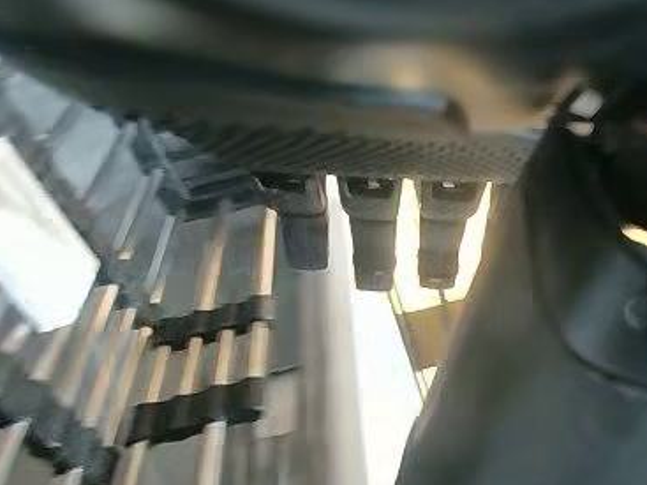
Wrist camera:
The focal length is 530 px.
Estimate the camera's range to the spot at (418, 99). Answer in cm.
5.8 cm
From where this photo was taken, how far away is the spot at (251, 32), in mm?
54 mm
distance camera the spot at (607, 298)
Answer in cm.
4.3 cm
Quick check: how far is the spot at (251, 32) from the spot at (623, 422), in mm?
49 mm
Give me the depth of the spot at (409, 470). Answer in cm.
6.2 cm
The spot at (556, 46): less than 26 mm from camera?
no
